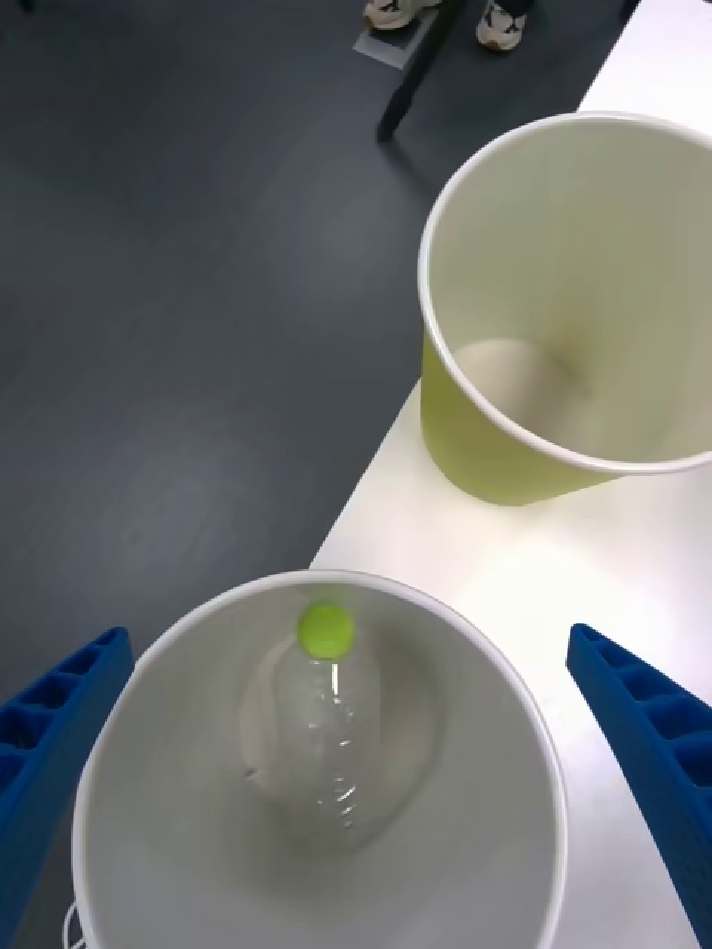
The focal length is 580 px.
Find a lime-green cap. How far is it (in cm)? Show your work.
Pixel: (319, 630)
Opposite edges: (297, 632), (353, 632)
Apparent size = 353 - 297 = 56 px
Actual size ≈ 3.1 cm
Depth = focal length * actual size / apparent size = 580 * 3.1 / 56 = 32.1 cm
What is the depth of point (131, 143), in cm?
141.9
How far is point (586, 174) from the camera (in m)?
0.35
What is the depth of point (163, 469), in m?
1.23
